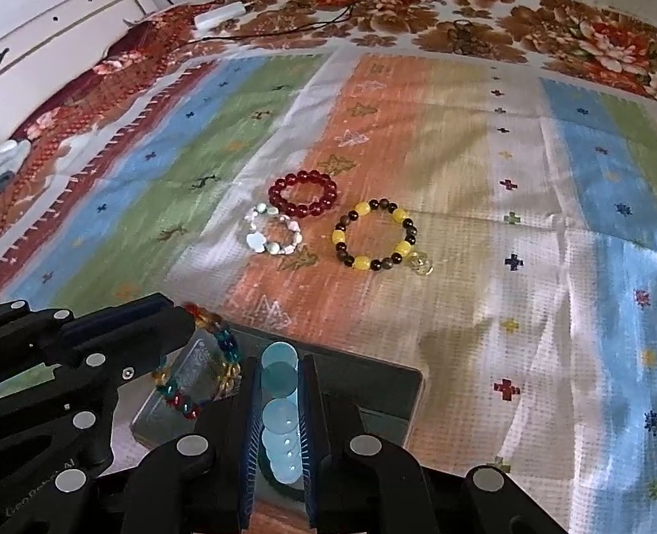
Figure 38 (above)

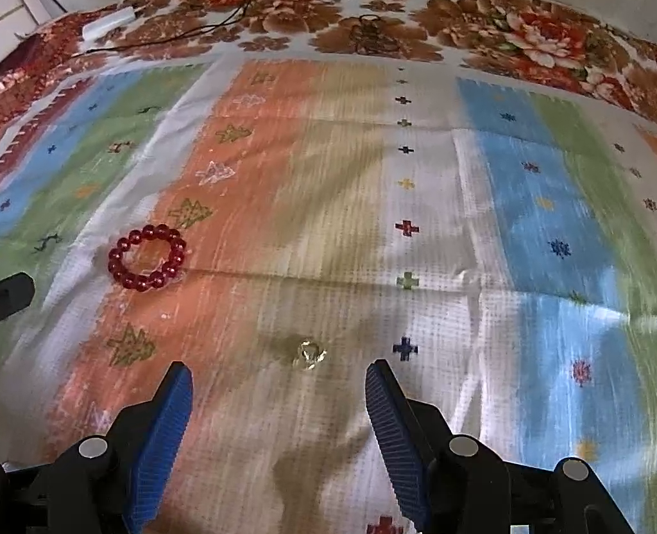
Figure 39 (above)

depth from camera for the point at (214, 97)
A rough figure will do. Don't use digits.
forty-eight centimetres
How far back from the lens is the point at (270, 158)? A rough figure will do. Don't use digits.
thirty-nine centimetres
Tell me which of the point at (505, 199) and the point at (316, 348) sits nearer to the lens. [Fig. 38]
the point at (316, 348)
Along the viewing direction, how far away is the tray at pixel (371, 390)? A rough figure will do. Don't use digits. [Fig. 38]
twenty centimetres
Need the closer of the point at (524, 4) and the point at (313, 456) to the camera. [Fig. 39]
the point at (313, 456)
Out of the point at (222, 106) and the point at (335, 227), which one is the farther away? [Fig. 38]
the point at (222, 106)
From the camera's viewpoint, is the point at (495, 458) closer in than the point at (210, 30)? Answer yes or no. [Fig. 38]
yes
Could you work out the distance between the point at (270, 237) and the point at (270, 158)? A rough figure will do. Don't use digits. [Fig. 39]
eleven centimetres
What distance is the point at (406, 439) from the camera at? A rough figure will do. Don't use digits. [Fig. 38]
seventeen centimetres
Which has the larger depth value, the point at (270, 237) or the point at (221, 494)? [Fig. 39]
the point at (270, 237)
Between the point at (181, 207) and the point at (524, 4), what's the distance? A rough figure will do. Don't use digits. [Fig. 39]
eighty-two centimetres
